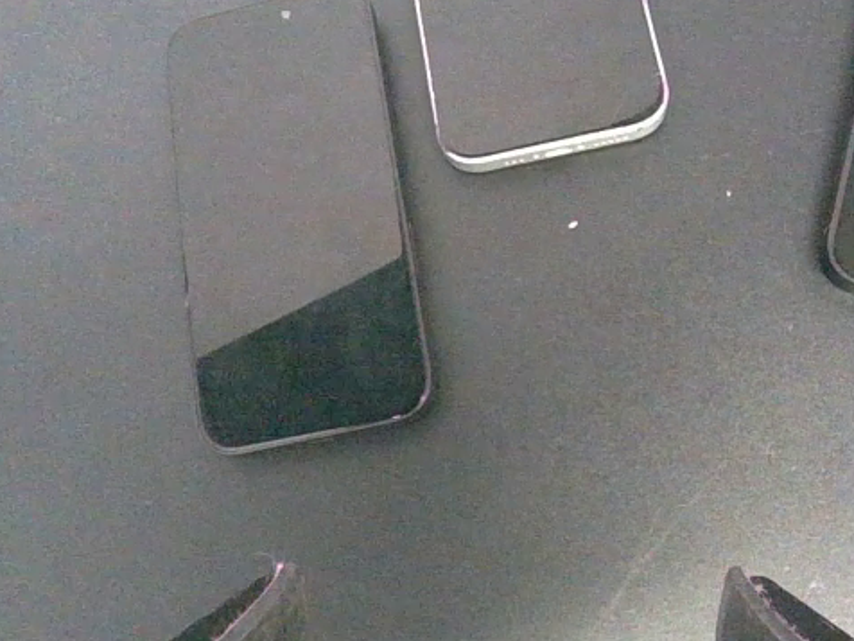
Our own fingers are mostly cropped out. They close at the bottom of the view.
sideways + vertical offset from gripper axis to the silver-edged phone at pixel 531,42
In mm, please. It's 4mm right and 69mm up in the gripper's frame.
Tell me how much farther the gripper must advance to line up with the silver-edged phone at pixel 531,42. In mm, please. 173mm in the pointing direction.
